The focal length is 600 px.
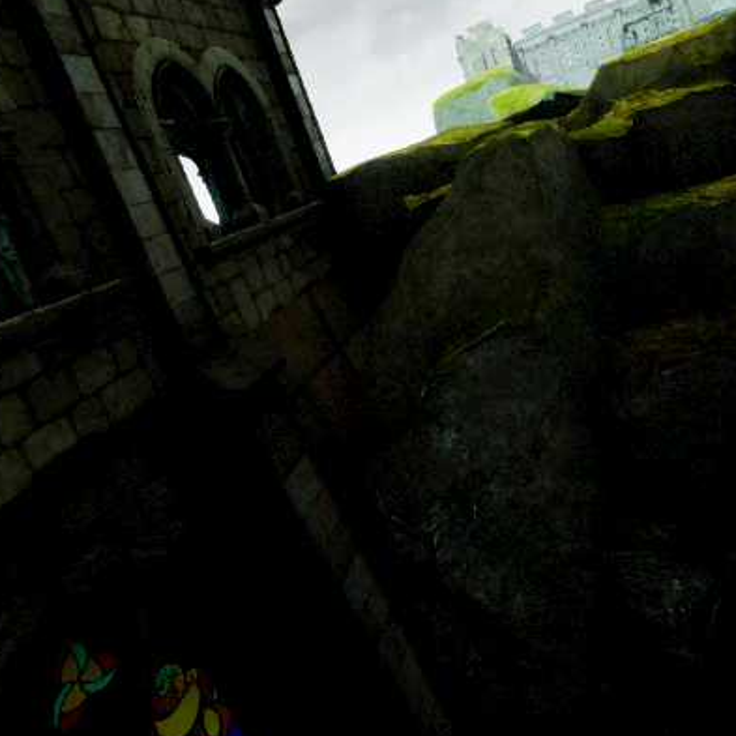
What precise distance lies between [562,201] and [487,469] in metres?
2.87

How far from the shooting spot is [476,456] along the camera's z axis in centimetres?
609

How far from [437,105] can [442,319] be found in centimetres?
950

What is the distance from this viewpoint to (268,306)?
6574 millimetres

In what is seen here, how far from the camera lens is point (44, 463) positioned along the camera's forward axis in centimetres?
393

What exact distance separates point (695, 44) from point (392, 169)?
4.36 m

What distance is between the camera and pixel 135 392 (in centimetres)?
469

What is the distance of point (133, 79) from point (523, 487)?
5.31 metres

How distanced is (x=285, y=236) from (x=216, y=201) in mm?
4858

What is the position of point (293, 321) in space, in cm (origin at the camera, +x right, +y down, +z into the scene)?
(-86, -57, 697)

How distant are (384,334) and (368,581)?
2646 mm

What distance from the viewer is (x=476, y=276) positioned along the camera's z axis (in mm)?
6307

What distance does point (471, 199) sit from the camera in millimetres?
6306

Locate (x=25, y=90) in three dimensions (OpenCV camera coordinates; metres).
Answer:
(-2.47, -2.01, 4.25)

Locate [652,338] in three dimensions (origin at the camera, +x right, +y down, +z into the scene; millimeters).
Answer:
(2716, -300, 5601)

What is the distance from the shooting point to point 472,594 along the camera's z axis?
646 centimetres

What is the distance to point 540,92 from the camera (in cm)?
940

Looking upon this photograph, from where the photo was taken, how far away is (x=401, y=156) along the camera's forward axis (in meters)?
7.70
